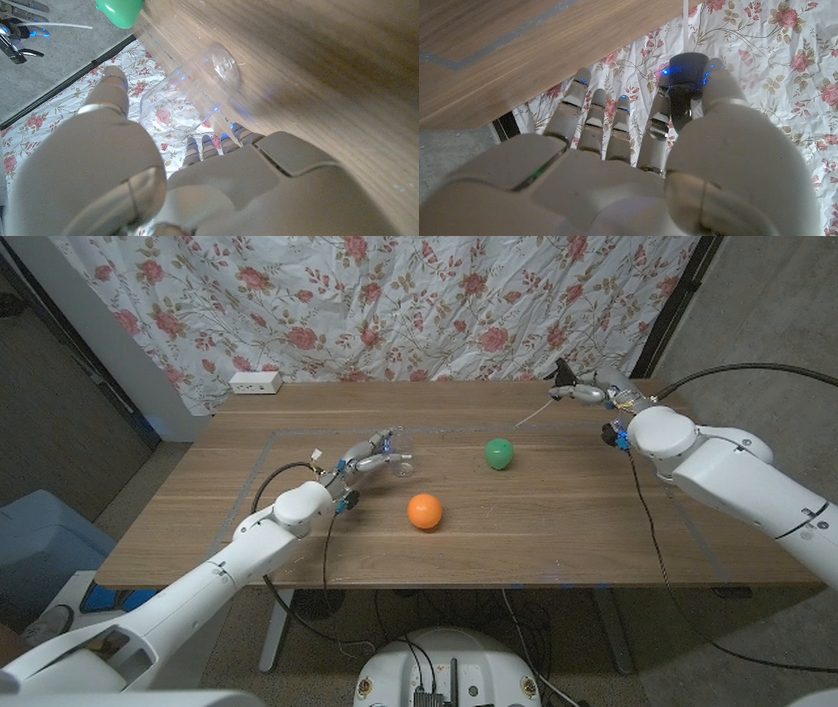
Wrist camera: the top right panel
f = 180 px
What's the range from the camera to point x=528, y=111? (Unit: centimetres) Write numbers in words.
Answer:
sixty-one centimetres
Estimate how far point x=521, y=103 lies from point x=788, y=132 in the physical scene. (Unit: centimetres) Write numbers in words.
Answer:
eighty centimetres
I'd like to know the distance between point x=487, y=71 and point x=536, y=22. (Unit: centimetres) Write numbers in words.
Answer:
fifteen centimetres
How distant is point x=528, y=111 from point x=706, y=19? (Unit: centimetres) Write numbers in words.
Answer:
sixty-three centimetres
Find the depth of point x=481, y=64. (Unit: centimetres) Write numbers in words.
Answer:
thirty-six centimetres
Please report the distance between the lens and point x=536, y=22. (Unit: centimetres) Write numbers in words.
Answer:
thirty-two centimetres
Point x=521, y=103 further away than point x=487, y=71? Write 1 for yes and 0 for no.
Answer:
1
